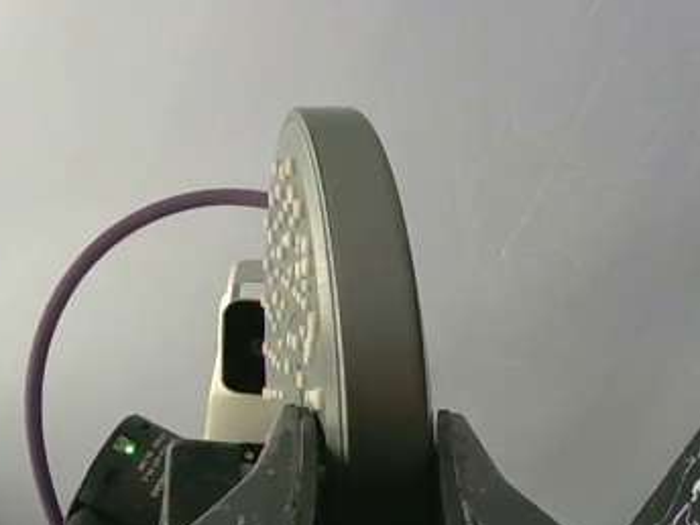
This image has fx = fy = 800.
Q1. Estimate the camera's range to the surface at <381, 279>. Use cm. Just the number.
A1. 12.1

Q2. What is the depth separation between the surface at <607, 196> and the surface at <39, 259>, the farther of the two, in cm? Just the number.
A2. 10.3

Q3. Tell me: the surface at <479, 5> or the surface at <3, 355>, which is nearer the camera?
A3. surface at <479, 5>

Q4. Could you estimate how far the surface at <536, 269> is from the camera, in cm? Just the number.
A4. 68.1

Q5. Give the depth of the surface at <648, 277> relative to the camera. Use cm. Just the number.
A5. 66.6

